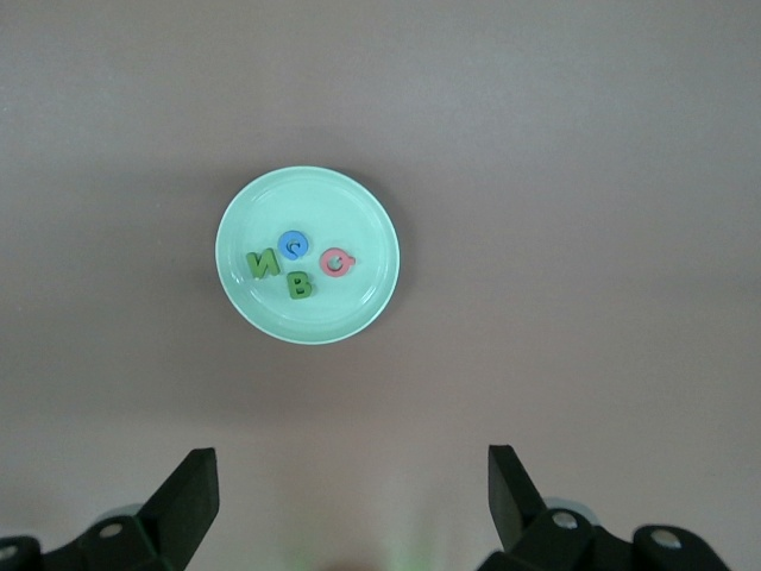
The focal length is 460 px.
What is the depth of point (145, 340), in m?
0.56
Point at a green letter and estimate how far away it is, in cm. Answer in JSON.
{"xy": [268, 262], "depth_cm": 51.5}
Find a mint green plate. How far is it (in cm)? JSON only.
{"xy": [313, 201], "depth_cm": 49.9}
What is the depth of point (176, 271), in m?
0.53
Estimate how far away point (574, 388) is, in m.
0.57
